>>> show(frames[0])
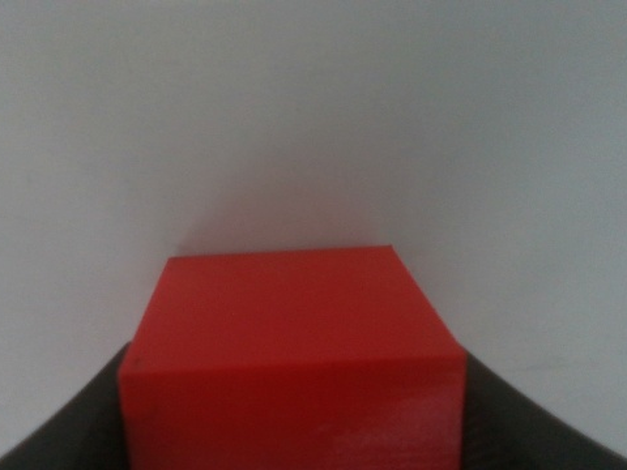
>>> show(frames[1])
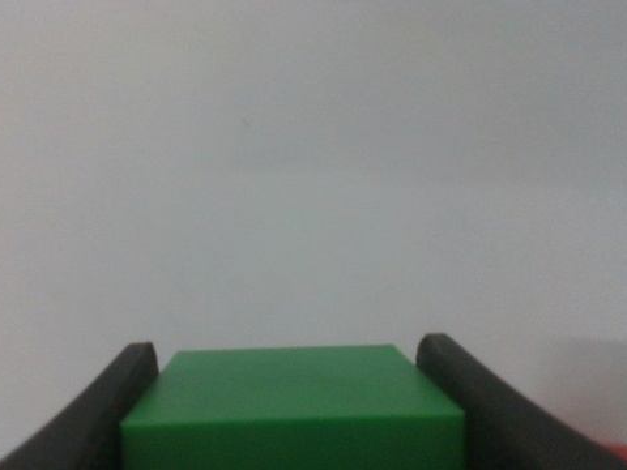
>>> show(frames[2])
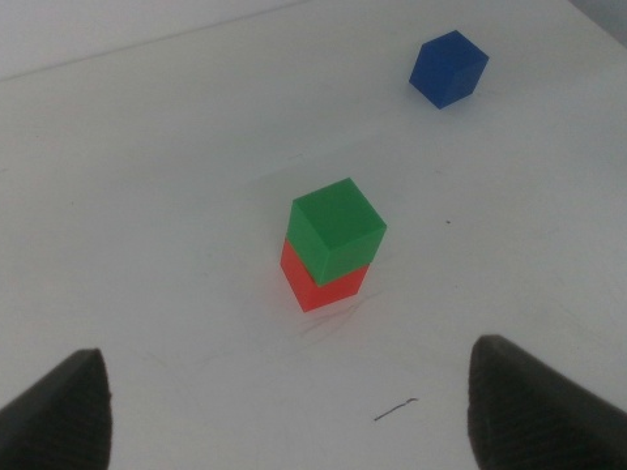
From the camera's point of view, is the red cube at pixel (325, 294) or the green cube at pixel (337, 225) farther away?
red cube

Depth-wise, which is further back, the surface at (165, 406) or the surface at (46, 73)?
surface at (46, 73)

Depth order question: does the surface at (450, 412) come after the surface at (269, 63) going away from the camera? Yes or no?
no

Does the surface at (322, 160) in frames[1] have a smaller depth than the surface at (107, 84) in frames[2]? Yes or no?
yes

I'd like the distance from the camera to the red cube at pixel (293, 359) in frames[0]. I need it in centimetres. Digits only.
8.9

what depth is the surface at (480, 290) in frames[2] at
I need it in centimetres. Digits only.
52.1

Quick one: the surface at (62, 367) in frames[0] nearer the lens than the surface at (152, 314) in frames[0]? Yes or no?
no

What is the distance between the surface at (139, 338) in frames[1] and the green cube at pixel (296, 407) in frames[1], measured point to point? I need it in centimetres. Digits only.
17.1

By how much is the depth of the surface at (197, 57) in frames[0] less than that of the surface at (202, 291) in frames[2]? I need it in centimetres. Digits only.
37.1

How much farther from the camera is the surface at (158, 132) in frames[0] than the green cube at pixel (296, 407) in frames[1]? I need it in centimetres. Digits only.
2.5

